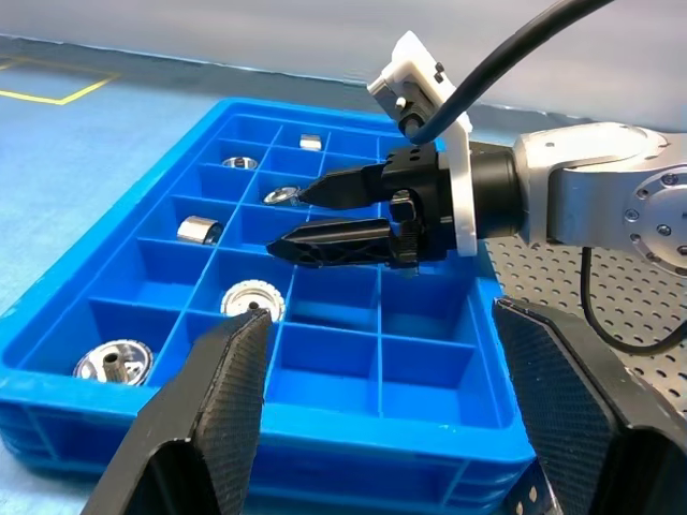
Question: Could you check which is nearer to the camera, the point at (38, 124) or the point at (599, 356)?
Answer: the point at (599, 356)

Question: Could you check which is nearer to the camera, the point at (557, 288) or the point at (385, 285)?
Answer: the point at (385, 285)

Question: Could you check which is nearer to the camera, the point at (149, 72) or the point at (499, 329)?
Answer: the point at (499, 329)

Question: Tell me the distance between the point at (599, 356) and the point at (557, 288).
Answer: approximately 11.3 inches

Question: Can you tell how far the point at (133, 274) is from the camera?
Answer: approximately 10.0 inches

